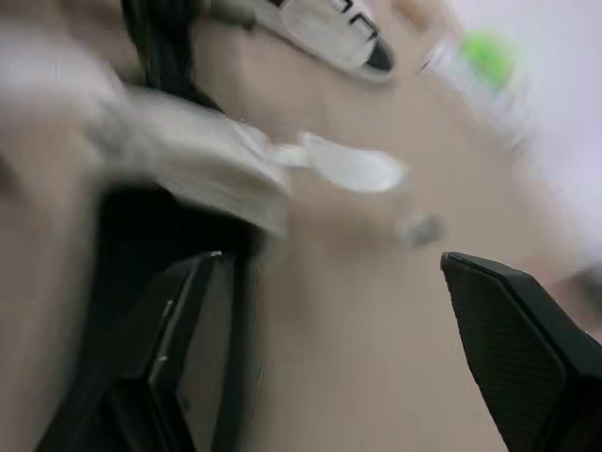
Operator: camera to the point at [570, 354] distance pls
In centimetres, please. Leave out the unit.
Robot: 5.8
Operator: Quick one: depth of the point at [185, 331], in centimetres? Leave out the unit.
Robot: 6.2
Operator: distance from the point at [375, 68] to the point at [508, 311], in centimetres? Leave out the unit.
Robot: 38.1
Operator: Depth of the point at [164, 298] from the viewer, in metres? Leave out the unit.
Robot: 0.068
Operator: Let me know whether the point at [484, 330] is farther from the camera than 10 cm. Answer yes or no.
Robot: No.
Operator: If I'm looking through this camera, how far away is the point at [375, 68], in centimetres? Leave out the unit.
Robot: 39.8
